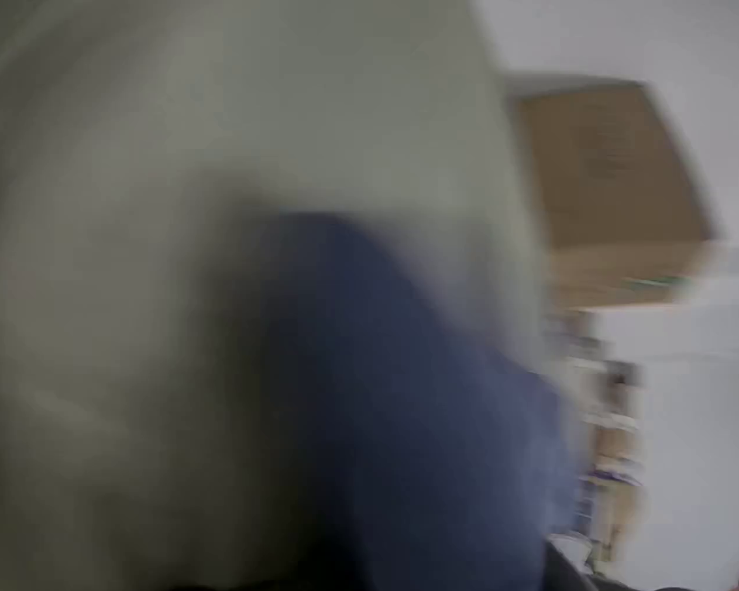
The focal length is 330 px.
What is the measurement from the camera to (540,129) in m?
0.841

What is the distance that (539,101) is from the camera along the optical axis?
871 mm

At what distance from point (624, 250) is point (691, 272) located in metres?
0.356

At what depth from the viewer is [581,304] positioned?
43.74 inches

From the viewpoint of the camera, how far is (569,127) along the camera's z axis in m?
0.794

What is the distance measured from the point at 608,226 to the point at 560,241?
0.435 feet

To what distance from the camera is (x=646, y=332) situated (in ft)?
7.113

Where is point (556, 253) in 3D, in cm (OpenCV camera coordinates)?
(47.4, -12.1, 75.9)

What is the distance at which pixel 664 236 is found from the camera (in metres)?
0.582

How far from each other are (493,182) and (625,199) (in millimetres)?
584

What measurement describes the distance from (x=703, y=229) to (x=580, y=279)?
42.5 cm

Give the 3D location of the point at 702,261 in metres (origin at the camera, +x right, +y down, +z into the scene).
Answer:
(0.949, -0.142, 0.628)

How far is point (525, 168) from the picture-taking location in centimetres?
83.1

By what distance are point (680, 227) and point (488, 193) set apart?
668mm

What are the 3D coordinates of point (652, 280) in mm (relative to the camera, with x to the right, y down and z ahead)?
(916, -81, 819)

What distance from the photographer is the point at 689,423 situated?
5.609 ft

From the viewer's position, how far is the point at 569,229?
720mm
